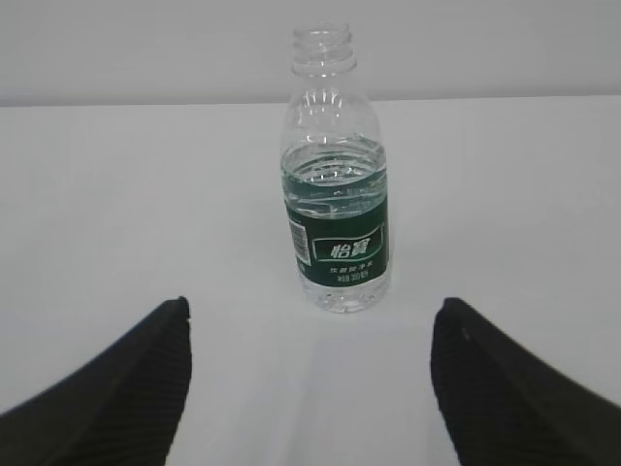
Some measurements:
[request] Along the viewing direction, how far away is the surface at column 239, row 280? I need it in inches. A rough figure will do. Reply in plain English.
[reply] 14 in or so.
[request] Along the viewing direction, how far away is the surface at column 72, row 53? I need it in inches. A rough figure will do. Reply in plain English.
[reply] 24 in or so.
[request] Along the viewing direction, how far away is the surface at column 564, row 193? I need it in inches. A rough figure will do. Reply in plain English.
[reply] 15 in or so.
